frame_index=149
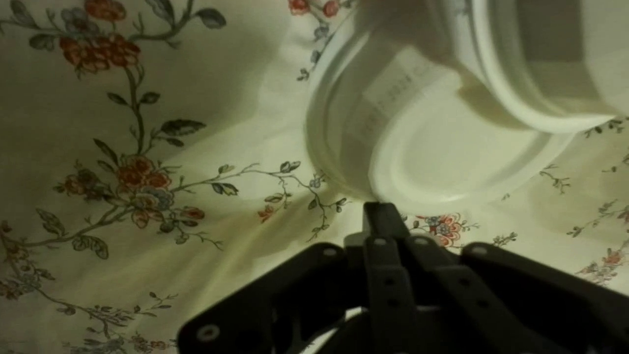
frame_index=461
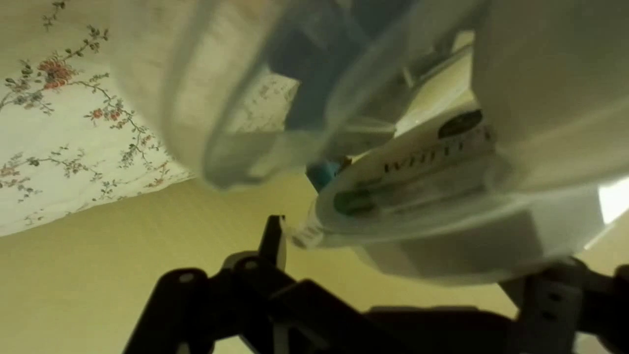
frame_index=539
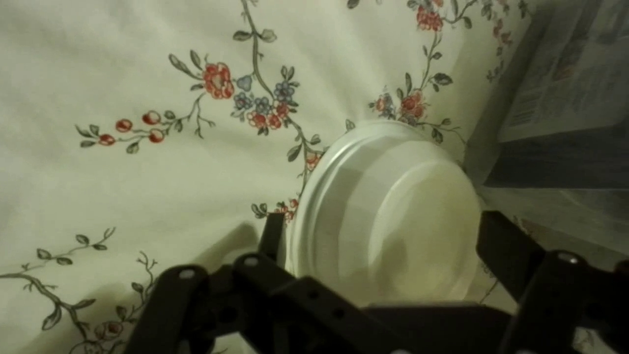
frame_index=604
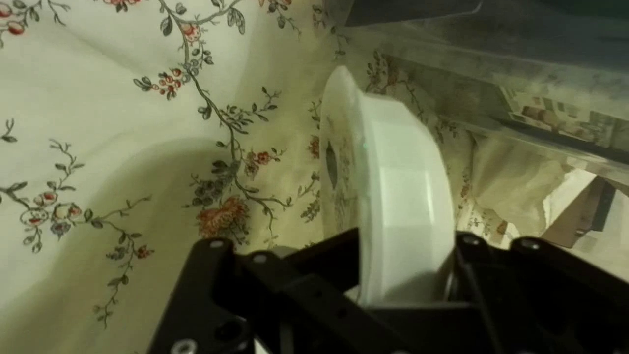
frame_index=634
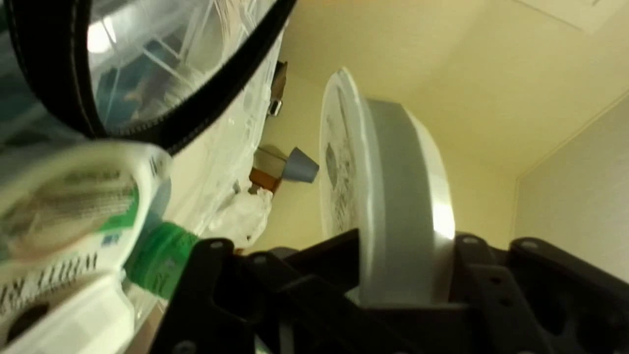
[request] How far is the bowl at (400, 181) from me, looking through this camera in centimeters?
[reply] 12.6 centimeters
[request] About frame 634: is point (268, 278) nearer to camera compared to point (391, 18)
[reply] yes
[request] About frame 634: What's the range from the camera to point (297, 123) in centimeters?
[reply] 230.8 centimeters
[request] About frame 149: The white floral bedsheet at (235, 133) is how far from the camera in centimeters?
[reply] 14.6 centimeters
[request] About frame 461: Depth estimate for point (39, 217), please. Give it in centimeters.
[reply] 54.9 centimeters
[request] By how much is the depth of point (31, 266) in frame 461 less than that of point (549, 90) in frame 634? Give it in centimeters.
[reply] 105.2 centimeters
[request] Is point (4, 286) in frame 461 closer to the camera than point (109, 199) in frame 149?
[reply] no
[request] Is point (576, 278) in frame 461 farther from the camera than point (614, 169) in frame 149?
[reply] no
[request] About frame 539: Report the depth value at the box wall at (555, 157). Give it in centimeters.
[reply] 22.2 centimeters
